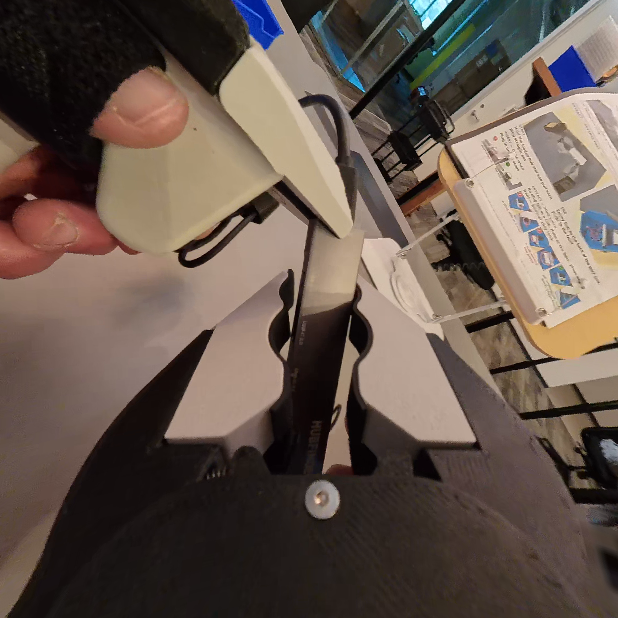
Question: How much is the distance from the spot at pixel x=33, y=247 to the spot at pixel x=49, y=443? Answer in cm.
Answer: 11.5 centimetres

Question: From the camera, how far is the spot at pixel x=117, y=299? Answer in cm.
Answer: 20.3 centimetres

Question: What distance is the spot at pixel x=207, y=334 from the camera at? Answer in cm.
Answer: 9.4 centimetres

